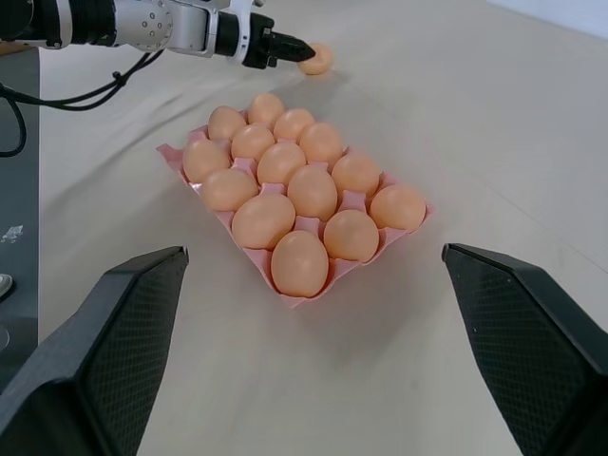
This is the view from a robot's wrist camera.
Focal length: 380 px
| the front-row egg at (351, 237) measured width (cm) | 3.8 |
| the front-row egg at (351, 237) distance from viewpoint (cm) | 26.3 |
